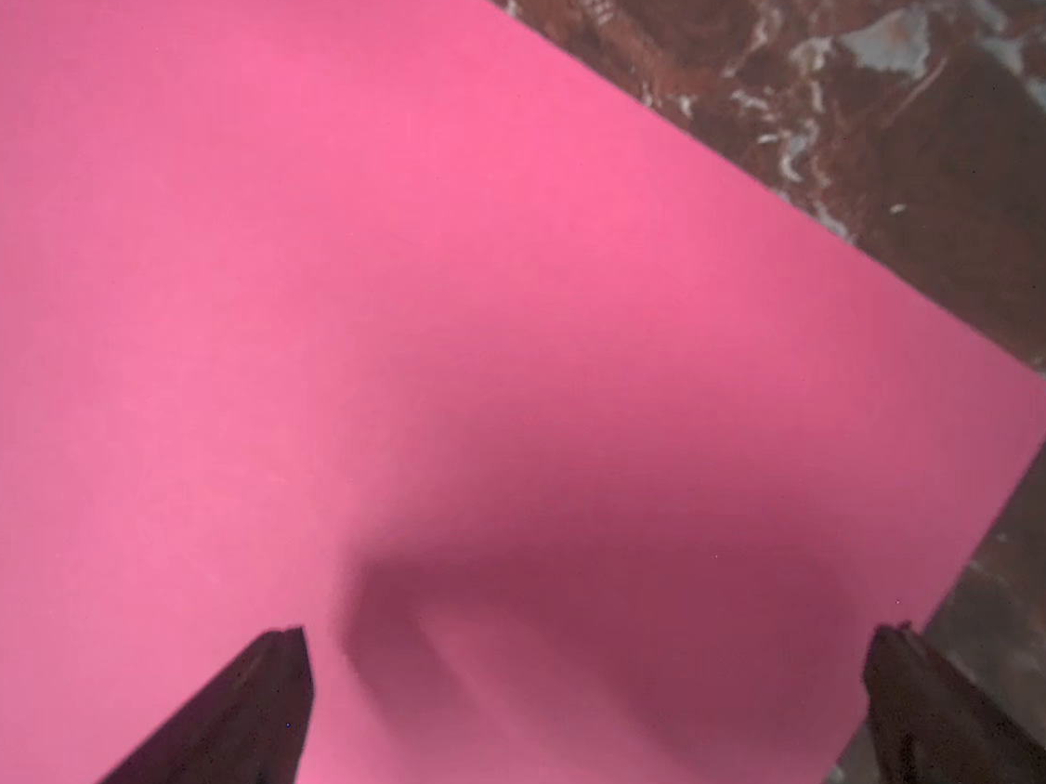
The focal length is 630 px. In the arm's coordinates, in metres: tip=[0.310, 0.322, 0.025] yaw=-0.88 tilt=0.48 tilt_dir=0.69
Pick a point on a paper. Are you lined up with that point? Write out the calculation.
Paper: at (292, 316)
Where the gripper would land: (586, 625)
Error right in the picture ≈ -0.051 m
Error up in the picture ≈ 0.048 m
Picture right, in the arm's axes = (cos(yaw), sin(yaw)) = (cos(-0.88), sin(-0.88)) = (0.637, -0.771)
Picture up, in the arm's axes = (-sin(yaw), cos(yaw)) = (0.771, 0.637)
Move = error right × picture right + error up × picture up = -0.051 × (0.637, -0.771) + 0.048 × (0.771, 0.637) = (0.005, 0.070) m
Goal = tip + move = (0.310, 0.322) + (0.005, 0.070) = (0.315, 0.392) m
Length of the move = √(0.005² + 0.070²) = 0.070 m
Lined up (within 0.02 m)? 0.070 ≥ 0.02, so no
